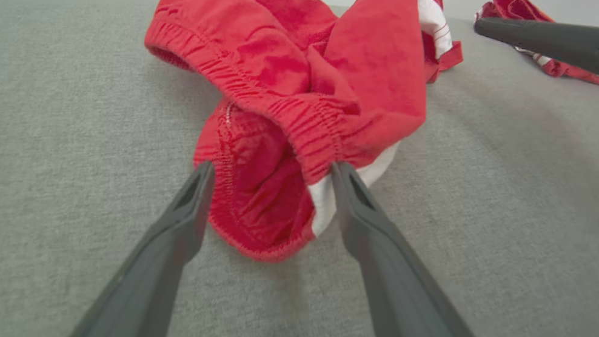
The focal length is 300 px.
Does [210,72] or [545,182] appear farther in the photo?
[545,182]

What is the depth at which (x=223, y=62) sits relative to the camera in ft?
0.44

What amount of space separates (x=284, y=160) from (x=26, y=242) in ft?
0.36

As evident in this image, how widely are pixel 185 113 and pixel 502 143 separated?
8.76 inches

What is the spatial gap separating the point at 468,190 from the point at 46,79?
0.863 feet

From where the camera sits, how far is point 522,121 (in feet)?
0.83

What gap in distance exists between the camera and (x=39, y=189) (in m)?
0.12

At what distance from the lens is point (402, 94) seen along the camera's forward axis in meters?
0.16

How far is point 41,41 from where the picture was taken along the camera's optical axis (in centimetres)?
17.9

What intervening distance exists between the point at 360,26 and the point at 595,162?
8.68 inches

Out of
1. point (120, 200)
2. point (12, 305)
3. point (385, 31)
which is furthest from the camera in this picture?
point (385, 31)

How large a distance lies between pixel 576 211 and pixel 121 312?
260 millimetres

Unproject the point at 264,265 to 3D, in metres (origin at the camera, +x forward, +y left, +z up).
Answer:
(0.123, 0.015, -0.041)

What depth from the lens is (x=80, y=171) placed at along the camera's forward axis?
4.92 inches

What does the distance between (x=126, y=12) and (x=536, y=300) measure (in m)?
0.35

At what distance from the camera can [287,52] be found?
15.3 cm

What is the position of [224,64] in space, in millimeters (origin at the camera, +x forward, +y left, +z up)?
(134, 35, 50)

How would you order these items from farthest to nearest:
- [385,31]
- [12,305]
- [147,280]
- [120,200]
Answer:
[385,31], [120,200], [12,305], [147,280]

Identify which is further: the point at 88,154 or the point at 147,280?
the point at 88,154

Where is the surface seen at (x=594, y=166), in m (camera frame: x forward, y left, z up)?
(0.238, -0.231, 0.001)

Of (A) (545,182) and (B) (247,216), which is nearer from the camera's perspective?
(B) (247,216)

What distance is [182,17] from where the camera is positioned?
0.468 ft

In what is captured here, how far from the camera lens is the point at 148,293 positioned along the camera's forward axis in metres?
0.06
